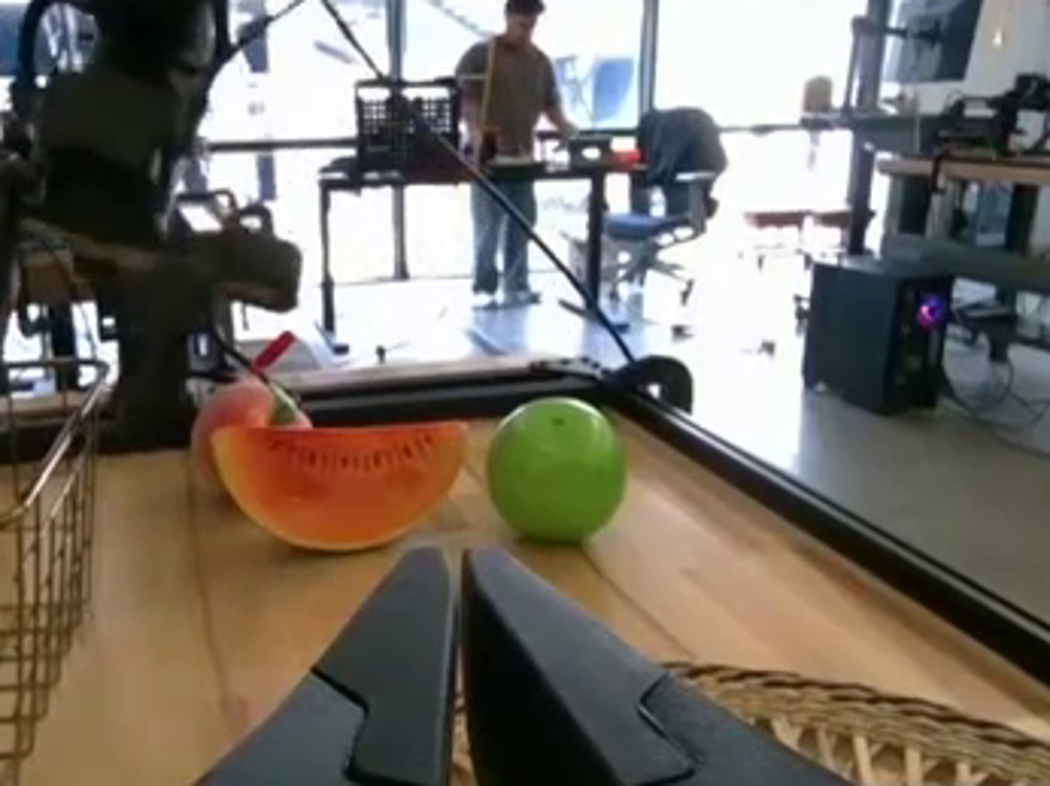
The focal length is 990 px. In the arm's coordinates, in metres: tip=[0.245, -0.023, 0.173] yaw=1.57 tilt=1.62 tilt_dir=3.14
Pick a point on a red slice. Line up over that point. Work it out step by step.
Red slice: at (338, 481)
Where the gripper would land: below the picture
Offset right in the picture ~ -0.036 m
Offset up in the picture ~ 0.421 m
Picture right, in the arm's axes = (cos(yaw), sin(yaw)) = (cos(1.57), sin(1.57)) = (0.001, 1.000)
Picture up, in the arm's axes = (-sin(yaw), cos(yaw)) = (-1.000, 0.001)
Move = offset right * picture right + offset up * picture up = -0.036 * (0.001, 1.000) + 0.421 * (-1.000, 0.001) = (-0.421, -0.036) m
Goal = tip + move = (0.245, -0.023) + (-0.421, -0.036) = (-0.176, -0.059) m
Distance to move = sqrt((-0.421)**2 + (-0.036)**2) = 0.423 m
Lined up before moving (within 0.02 m)? 0.423 >= 0.02, so no
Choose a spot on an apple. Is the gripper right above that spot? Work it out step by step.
Apple: at (559, 465)
Where the gripper would land: below the picture
Offset right in the picture ~ 0.086 m
Offset up in the picture ~ 0.420 m
Picture right, in the arm's axes = (cos(yaw), sin(yaw)) = (cos(1.57), sin(1.57)) = (0.001, 1.000)
Picture up, in the arm's axes = (-sin(yaw), cos(yaw)) = (-1.000, 0.001)
Move = offset right * picture right + offset up * picture up = 0.086 * (0.001, 1.000) + 0.420 * (-1.000, 0.001) = (-0.420, 0.086) m
Goal = tip + move = (0.245, -0.023) + (-0.420, 0.086) = (-0.175, 0.063) m
Distance to move = sqrt((-0.420)**2 + 0.086**2) = 0.429 m
Lined up (within 0.02 m)? 0.429 >= 0.02, so no
